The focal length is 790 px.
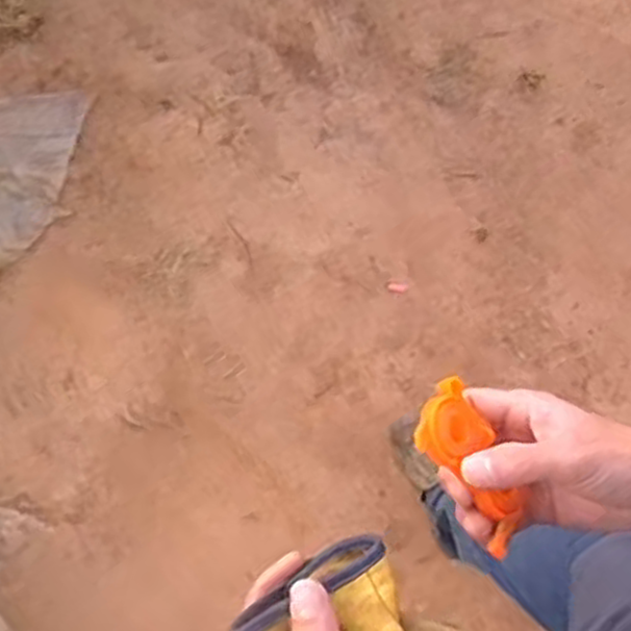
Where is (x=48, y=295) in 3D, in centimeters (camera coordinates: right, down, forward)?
(-50.7, -4.5, 162.4)

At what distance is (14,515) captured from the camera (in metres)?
1.44

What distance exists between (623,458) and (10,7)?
6.125ft

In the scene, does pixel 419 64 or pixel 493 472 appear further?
pixel 419 64

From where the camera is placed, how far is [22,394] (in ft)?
5.03

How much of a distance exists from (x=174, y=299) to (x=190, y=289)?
0.113 feet

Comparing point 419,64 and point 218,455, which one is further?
point 419,64

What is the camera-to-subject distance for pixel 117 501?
1.45 metres

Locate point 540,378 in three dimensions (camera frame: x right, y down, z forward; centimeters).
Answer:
(41.4, 11.5, 143.0)

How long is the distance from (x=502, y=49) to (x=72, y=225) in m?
0.98

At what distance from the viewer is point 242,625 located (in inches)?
16.18

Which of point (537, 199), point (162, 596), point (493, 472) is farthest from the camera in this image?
point (537, 199)

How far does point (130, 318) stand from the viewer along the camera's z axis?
1.60 m

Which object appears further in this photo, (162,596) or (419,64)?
(419,64)

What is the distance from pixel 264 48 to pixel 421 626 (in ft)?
5.17

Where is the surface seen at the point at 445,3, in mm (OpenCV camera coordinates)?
(295, -713, 1738)

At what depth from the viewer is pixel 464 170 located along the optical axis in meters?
1.58

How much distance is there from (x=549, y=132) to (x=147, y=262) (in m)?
0.86

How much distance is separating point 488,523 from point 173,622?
107.5cm

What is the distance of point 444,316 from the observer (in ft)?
4.90

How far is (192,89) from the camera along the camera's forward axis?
176.5cm

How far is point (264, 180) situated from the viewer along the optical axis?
5.408ft

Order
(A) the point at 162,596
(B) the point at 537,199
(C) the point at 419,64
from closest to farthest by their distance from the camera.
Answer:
1. (A) the point at 162,596
2. (B) the point at 537,199
3. (C) the point at 419,64
